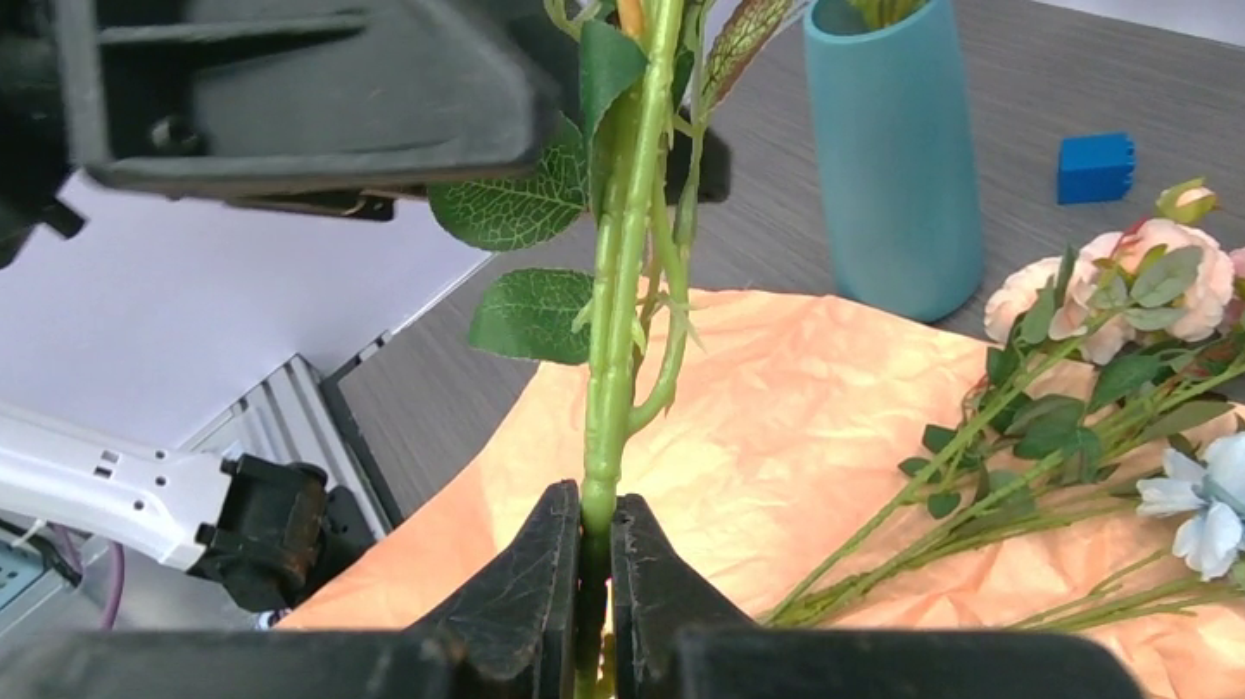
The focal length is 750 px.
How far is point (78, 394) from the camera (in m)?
0.69
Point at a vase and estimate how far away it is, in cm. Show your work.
Pixel: (895, 156)
Edge pixels: (817, 167), (972, 150)
Size in pixels = √((972 − 817)² + (167 − 150)²) = 156 px
Physical size ≈ 8.5 cm
Distance = focal length × physical size ÷ size in pixels = 750 × 8.5 ÷ 156 = 40.9 cm
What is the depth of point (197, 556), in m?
0.45
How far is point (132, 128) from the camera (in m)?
0.13
